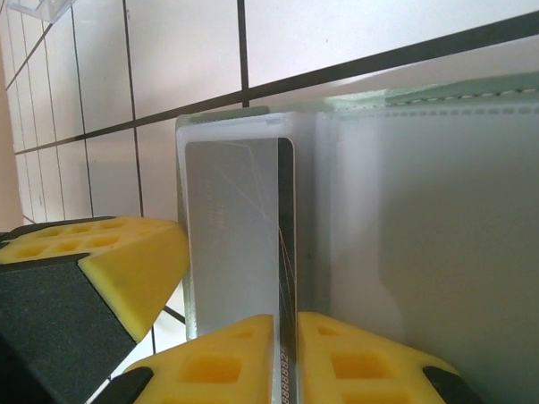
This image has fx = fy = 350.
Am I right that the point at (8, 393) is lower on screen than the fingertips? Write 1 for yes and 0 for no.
1
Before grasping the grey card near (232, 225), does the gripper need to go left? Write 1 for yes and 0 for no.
1
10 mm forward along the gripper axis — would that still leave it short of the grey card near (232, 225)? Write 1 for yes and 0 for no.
1
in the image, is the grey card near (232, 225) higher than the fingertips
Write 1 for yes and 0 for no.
1
